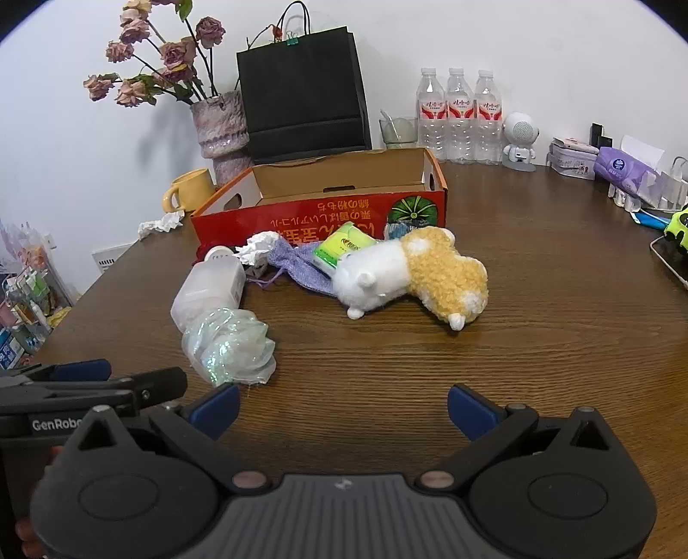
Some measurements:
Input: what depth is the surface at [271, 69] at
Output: Approximately 19.9 inches
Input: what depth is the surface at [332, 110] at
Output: Approximately 21.4 inches
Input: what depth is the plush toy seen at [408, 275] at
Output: Approximately 10.5 inches
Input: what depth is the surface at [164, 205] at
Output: Approximately 22.7 inches
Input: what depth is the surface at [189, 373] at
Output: Approximately 10.4 inches
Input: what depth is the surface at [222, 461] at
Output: Approximately 2.4 inches
